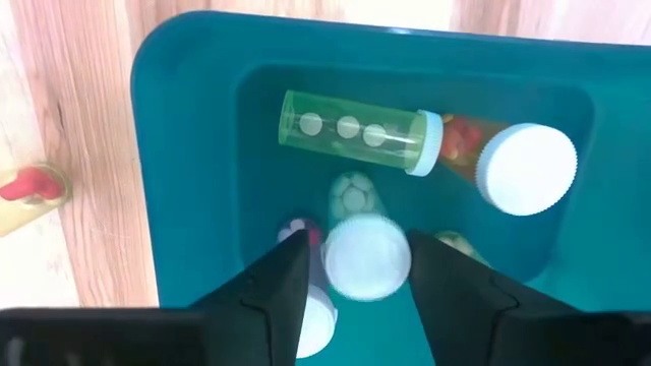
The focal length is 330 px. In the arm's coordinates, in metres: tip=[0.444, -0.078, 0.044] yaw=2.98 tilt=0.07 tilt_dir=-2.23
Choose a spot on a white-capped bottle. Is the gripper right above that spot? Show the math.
White-capped bottle: at (364, 255)
Spot straight below the gripper: (360, 241)
Gap right in the image ≈ 0.000 m
Gap up in the image ≈ 0.002 m
Image right, in the arm's axes = (cos(yaw), sin(yaw)) = (cos(2.98), sin(2.98)) = (-0.987, 0.161)
Image up, in the arm's axes = (-sin(yaw), cos(yaw)) = (-0.161, -0.987)
Move = gap right × image right + gap up × image up = 0.000 × (-0.987, 0.161) + 0.002 × (-0.161, -0.987) = (0.000, -0.002) m
Target = tip + move = (0.444, -0.078) + (0.000, -0.002) = (0.444, -0.080) m
Distance to move = √(0.000² + (-0.002)²) = 0.002 m
Lined up (within 0.02 m)? 0.002 < 0.02, so yes
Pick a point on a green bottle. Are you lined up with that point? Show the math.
Green bottle: at (355, 132)
Spot straight below the gripper: (360, 241)
Gap right in the image ≈ 0.002 m
Gap up in the image ≈ 0.031 m
Image right, in the arm's axes = (cos(yaw), sin(yaw)) = (cos(2.98), sin(2.98)) = (-0.987, 0.161)
Image up, in the arm's axes = (-sin(yaw), cos(yaw)) = (-0.161, -0.987)
Move = gap right × image right + gap up × image up = 0.002 × (-0.987, 0.161) + 0.031 × (-0.161, -0.987) = (-0.007, -0.030) m
Target = tip + move = (0.444, -0.078) + (-0.007, -0.030) = (0.437, -0.108) m
Distance to move = √((-0.007)² + (-0.030)²) = 0.031 m
Lined up (within 0.02 m)? 0.031 ≥ 0.02, so no
